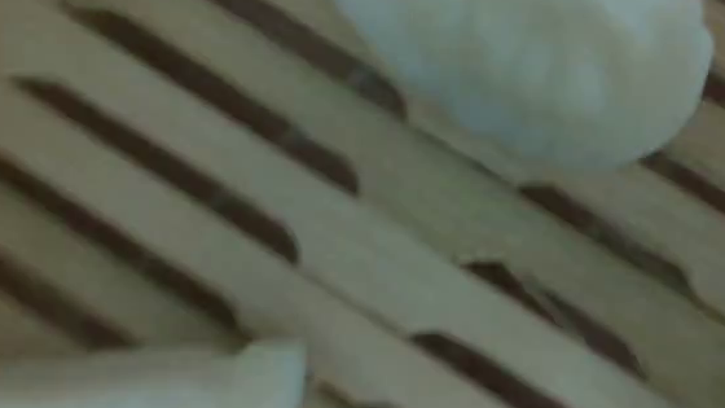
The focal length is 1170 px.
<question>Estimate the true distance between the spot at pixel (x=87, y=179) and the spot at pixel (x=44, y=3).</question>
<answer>About 3.0 cm.</answer>
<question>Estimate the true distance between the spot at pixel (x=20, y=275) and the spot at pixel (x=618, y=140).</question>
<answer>About 9.6 cm.</answer>
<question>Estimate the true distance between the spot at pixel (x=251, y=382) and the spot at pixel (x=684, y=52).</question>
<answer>About 8.0 cm.</answer>
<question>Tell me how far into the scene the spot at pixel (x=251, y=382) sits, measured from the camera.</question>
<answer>Somewhere near 17.0 cm.</answer>
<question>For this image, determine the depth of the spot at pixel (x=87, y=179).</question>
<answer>Depth: 18.8 cm.</answer>
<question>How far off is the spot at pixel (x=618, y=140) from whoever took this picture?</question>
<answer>Somewhere near 17.3 cm.</answer>
